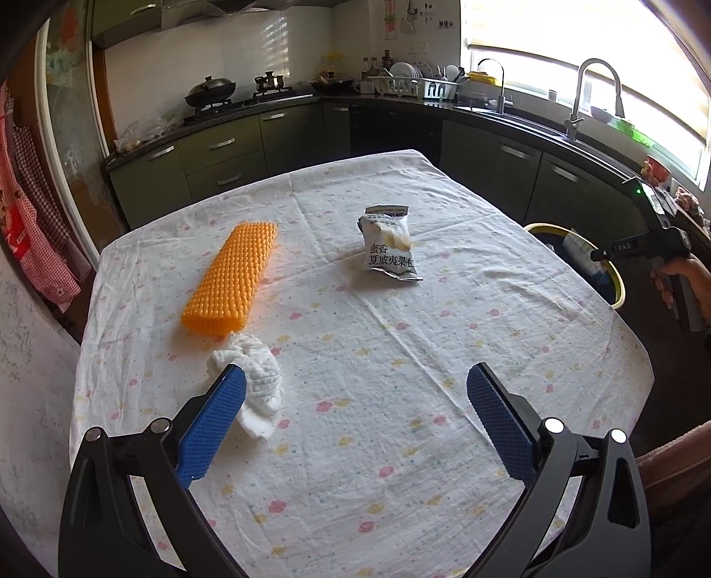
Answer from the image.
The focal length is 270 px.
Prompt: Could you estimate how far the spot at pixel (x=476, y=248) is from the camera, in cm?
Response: 29.2

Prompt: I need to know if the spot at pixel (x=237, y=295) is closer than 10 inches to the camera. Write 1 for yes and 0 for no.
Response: 1

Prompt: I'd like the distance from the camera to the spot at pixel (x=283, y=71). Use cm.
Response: 145.0

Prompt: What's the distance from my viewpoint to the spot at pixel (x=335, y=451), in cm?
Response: 14.9

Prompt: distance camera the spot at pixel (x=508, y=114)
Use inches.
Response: 37.2

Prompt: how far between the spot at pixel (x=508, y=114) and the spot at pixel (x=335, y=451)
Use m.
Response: 1.456

